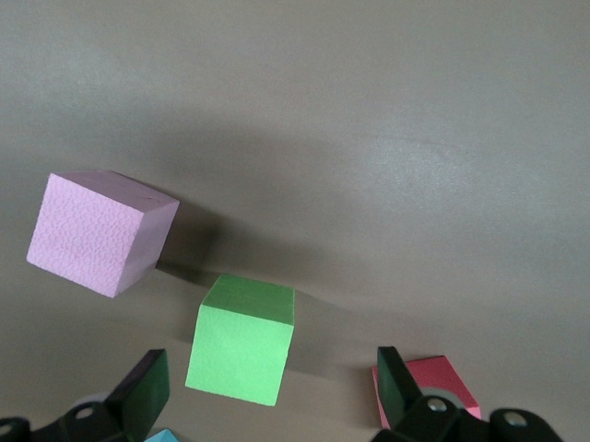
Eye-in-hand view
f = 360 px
camera to the surface at [551, 369] distance pls
Measure in millimetres. Tell me briefly. 279 mm or so.
How far would I have to move to get from the surface at [412, 263] to the surface at [528, 186] in a straight line, in millimetres? Tell me briefly. It comes to 99 mm.
Determine whether the surface at [512, 328] is positioned at a distance of less than 640 mm from the camera. Answer yes or no. yes
I need to know: is the surface at [394, 364] over 80 mm from the camera? Answer yes or no. yes
Could you estimate how far the surface at [513, 189] is from the camera, in millimetres? Tell me briefly. The camera is 256 mm from the surface at [513, 189].
In the actual world, the surface at [513, 189] is how far from the surface at [551, 369], in millimetres? Tell me briefly. Somewhere around 149 mm.
Where along the depth axis is the surface at [412, 263], counting from the camera, in millimetres? Tell me briefly. Maybe 270 mm.
